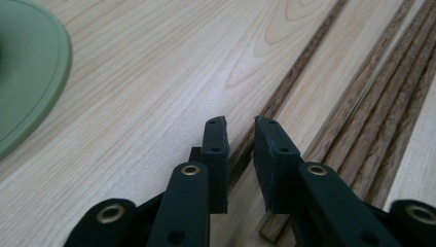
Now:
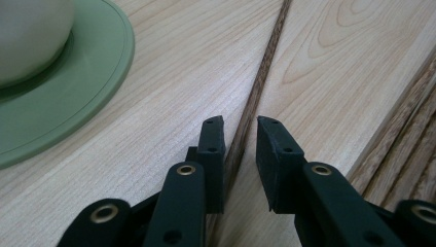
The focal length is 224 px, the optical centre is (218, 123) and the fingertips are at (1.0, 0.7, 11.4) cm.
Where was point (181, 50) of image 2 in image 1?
[122, 59]
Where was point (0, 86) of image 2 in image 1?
out of view
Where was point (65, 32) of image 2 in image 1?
out of view
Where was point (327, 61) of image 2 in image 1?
[273, 59]
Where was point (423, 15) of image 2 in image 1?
[370, 4]
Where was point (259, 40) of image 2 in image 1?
[204, 42]
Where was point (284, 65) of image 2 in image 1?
[229, 67]
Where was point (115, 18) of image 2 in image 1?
[48, 27]
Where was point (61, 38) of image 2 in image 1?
out of view
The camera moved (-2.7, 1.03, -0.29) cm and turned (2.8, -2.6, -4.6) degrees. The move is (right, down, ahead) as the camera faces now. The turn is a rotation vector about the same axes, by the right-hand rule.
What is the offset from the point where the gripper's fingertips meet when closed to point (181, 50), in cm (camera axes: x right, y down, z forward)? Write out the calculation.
Same point in image 1: (122, 59)
Lens distortion: small
Corrected for the turn = (122, 59) rotated by (-2.8, 2.6, 4.6) degrees = (140, 65)
Disparity in x = 140 − 181 = -41 px
Pixels from centre = 140 − 218 = -78 px
Depth = (focal length × move right − pixels from centre × move ahead) ÷ disparity = (224 × (-2.7) − (-78) × (-0.29)) ÷ (-41) = (-604.8 − 22.62) ÷ (-41) = -627.42 ÷ (-41) = 15.3 cm
Right of the camera = (x − centre x) × depth ÷ focal length = (181 − 218) × 15.3 ÷ 224 = -2.5 cm
Down from the camera = (y − centre y) × depth ÷ focal length = (50 − 123) × 15.3 ÷ 224 = -5.0 cm
From the fingertips = (right, down, depth) − fingertips = (-2.5, -5.0, 15.3) − (1.0, 0.7, 11.4) = (-3.5, -5.7, 3.9) cm
Would closing now pinch that exact spot? no
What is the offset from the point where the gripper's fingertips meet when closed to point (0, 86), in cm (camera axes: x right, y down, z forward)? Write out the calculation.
Same point in image 1: out of view, so can't triangulate
Depth ≈ 11.9 cm
Right of the camera = (x − centre x) × depth ÷ focal length = (0 − 218) × 11.9 ÷ 224 = -11.6 cm
Down from the camera = (y − centre y) × depth ÷ focal length = (86 − 123) × 11.9 ÷ 224 = -2.0 cm
From the fingertips = (right, down, depth) − fingertips = (-11.6, -2.0, 11.9) − (1.0, 0.7, 11.4) = (-12.6, -2.7, 0.5) cm
Would closing now pinch that exact spot? no
